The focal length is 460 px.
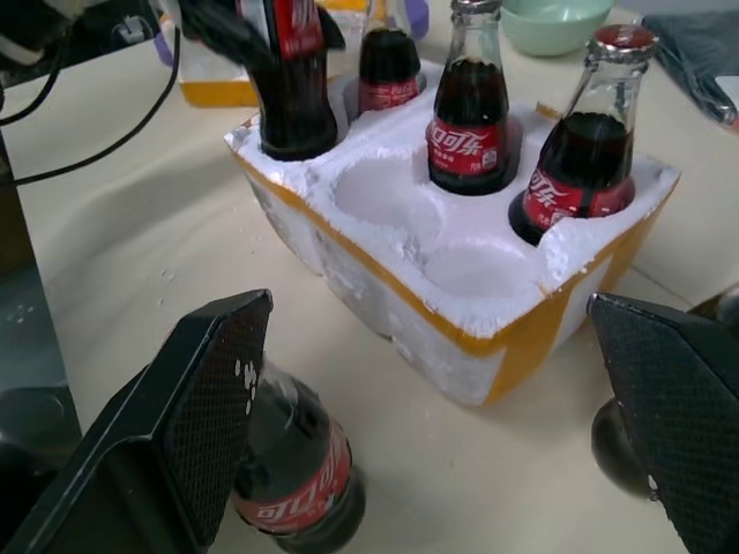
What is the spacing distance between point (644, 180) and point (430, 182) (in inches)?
4.97

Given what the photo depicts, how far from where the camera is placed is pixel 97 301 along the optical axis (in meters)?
0.38

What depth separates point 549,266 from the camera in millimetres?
231

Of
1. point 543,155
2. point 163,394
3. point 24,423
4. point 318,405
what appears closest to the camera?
point 163,394

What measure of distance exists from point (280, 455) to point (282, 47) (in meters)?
0.23

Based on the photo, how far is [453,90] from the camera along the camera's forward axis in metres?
0.27

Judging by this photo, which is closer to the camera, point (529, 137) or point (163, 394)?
point (163, 394)

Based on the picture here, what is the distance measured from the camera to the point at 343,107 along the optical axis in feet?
1.10

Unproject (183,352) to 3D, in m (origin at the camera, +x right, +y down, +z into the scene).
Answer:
(-0.027, 0.011, 0.068)

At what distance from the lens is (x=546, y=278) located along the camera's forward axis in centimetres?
22.6

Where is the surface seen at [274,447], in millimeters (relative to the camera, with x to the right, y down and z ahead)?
(-31, 58, 154)

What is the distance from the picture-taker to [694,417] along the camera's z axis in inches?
2.62

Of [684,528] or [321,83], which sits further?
[321,83]

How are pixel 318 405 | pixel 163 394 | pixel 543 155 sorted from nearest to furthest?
pixel 163 394
pixel 318 405
pixel 543 155

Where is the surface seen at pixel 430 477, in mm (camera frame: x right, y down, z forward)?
(38, 116, 263)

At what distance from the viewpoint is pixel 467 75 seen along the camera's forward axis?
26.1 centimetres

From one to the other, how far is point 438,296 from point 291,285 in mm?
170

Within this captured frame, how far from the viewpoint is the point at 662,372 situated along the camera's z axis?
0.245 ft

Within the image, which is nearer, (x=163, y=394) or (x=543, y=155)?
(x=163, y=394)

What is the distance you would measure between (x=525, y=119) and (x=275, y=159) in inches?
6.85

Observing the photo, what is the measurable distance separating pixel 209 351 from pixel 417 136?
0.27 meters

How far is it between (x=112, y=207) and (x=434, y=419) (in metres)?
0.38

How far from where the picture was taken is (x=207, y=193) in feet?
1.49
